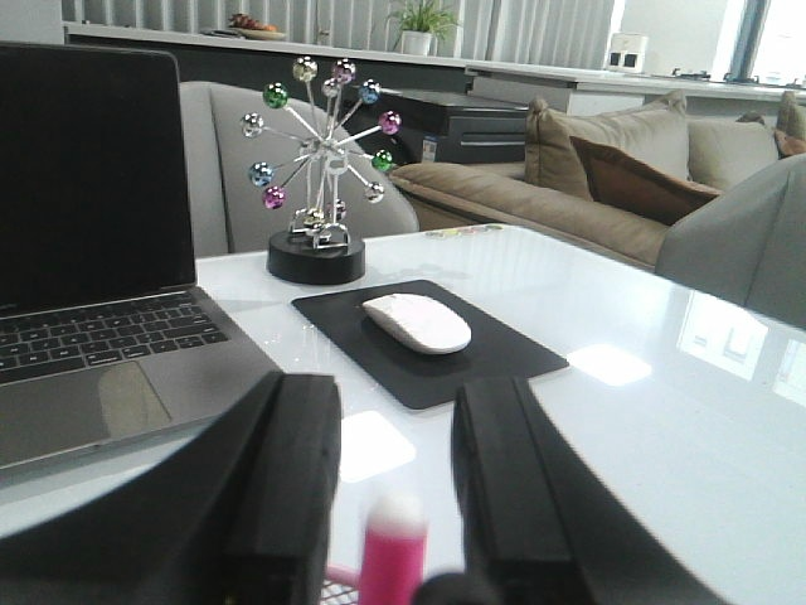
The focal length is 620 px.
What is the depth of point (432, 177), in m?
1.671
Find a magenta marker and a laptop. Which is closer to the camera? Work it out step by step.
Magenta marker: at (391, 579), depth ≈ 15.8 cm
Laptop: at (119, 353), depth ≈ 44.7 cm
Compare the depths: 15.8 < 44.7
Answer: magenta marker
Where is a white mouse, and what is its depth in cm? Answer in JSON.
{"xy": [418, 320], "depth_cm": 51.3}
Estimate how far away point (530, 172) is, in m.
1.792
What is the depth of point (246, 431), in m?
0.091
